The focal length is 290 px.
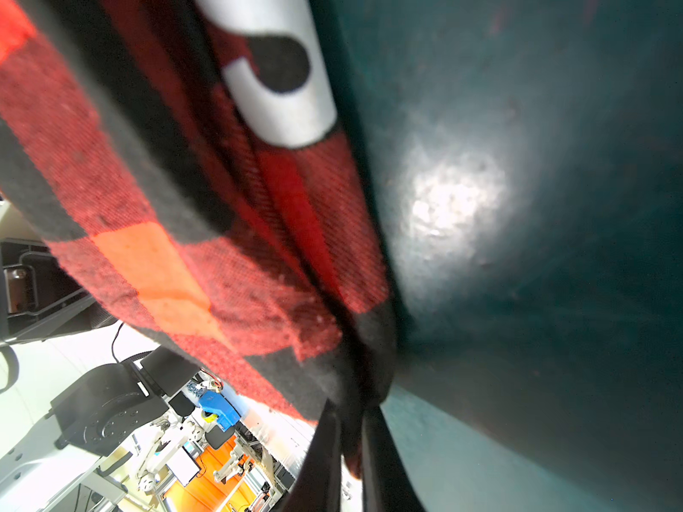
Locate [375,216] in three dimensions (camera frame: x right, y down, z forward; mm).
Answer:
(8, -8, 64)

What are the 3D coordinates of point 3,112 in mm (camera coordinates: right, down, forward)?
(-73, -29, 61)

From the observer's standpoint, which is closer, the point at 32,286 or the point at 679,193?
the point at 679,193

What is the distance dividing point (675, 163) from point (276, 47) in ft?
0.171

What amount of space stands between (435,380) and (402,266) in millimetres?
38

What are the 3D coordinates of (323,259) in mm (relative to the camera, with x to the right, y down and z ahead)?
(-4, 1, 61)

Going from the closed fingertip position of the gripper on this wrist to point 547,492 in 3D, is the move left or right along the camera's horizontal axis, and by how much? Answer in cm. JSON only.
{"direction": "right", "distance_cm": 5.7}

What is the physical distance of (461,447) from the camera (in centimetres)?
9.7

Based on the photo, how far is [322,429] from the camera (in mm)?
76

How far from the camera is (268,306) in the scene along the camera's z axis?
0.211 ft

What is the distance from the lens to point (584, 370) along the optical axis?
5.2 cm

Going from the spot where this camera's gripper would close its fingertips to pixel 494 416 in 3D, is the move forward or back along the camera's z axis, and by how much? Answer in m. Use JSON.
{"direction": "back", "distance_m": 0.019}

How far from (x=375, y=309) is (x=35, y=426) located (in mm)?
433

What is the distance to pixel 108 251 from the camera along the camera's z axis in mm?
78

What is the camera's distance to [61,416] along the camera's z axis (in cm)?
30.9

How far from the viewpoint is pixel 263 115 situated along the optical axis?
4.9 cm

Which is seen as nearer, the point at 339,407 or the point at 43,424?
the point at 339,407

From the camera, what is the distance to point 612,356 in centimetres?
4.8

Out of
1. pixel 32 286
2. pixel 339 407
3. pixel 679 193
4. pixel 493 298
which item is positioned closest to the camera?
pixel 679 193

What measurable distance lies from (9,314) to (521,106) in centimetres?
28.7

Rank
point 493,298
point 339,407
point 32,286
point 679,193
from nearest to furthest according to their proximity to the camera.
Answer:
point 679,193
point 493,298
point 339,407
point 32,286

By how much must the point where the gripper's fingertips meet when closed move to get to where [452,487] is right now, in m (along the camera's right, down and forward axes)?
(0.046, 0.041, 0.024)

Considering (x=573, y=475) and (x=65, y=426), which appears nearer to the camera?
(x=573, y=475)

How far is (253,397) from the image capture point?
10.0cm

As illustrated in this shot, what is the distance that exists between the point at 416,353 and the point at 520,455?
3.6cm

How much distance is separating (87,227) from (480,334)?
10.0cm

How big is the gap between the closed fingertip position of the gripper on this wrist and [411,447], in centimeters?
5.1
